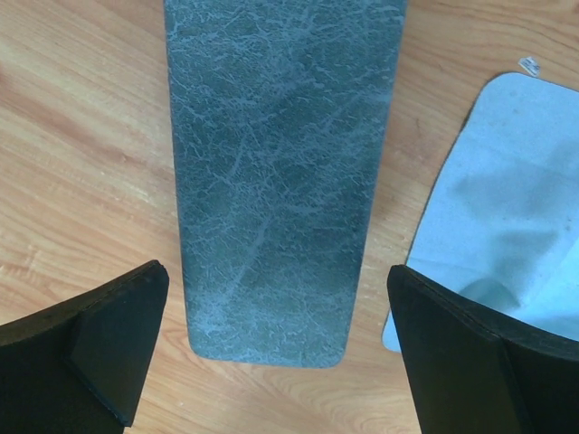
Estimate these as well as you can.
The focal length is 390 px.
Which way to the light blue cloth located at (534, 240) from the tool tip, left or right?
right

If the gripper moves 4 cm in the direction it points, is it still short of the small white scrap located at (529, 63), or not? Reply YES or NO.
YES

how far is the light blue cloth located at (534, 240) in front of gripper along the direction its pointing
2.1 cm

Measure the sideways offset of the small white scrap located at (529, 63) from the jaws.
9.0 cm to the right

